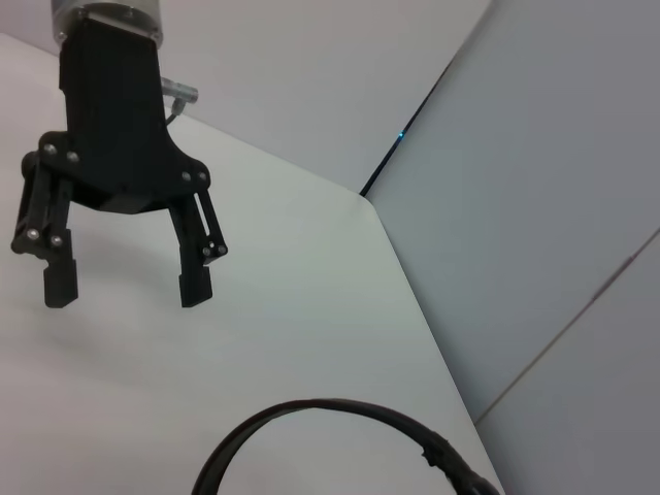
Depth comparison of the spot at x=185, y=388 and the spot at x=521, y=92: the farther is the spot at x=521, y=92.
Depth comparison of the spot at x=452, y=432 and the spot at x=98, y=187: the farther is the spot at x=452, y=432.
Depth comparison of the spot at x=524, y=394 and the spot at x=119, y=160: the farther is the spot at x=524, y=394.
